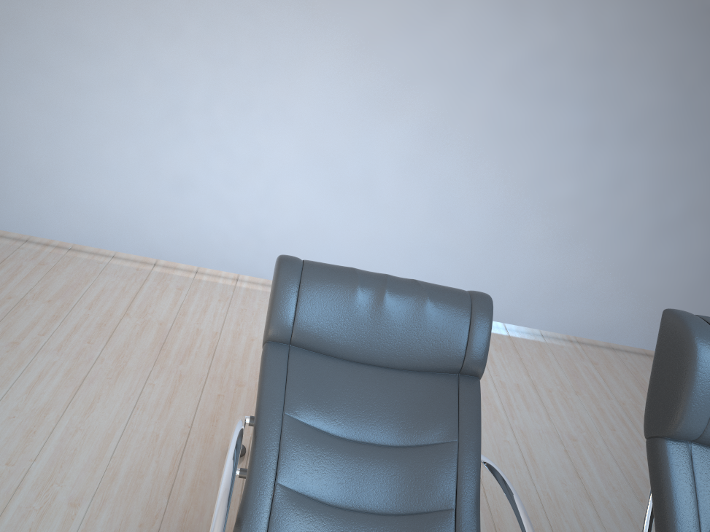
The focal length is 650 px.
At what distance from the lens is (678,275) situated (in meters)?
4.07

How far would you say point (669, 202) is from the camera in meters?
3.87

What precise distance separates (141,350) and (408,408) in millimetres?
1615

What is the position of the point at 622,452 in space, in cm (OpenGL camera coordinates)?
(133, -93, -321)

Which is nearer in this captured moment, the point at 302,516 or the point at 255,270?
the point at 302,516

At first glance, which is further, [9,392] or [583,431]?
[583,431]

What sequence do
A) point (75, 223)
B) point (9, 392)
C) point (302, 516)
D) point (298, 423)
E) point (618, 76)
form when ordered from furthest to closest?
point (75, 223) → point (618, 76) → point (9, 392) → point (298, 423) → point (302, 516)

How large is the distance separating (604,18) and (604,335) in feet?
6.48

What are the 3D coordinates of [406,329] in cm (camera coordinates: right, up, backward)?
(17, -21, -209)

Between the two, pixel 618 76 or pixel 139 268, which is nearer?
pixel 618 76

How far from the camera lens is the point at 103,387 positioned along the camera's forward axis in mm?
2793

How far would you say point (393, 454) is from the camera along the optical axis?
6.31 ft

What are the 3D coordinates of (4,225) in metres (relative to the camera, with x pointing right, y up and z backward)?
(-2.04, 0.24, -3.80)

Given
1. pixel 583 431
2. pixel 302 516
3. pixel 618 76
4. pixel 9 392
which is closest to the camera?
pixel 302 516

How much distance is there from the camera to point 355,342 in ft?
6.77

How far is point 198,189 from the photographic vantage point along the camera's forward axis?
3747 millimetres

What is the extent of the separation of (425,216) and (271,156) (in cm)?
96

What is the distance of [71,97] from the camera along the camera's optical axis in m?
3.52

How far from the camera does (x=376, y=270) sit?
3994mm

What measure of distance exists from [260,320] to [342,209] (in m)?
0.81

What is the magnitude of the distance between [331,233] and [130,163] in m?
1.21

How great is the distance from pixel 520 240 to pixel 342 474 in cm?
245

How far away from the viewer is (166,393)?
2.85m
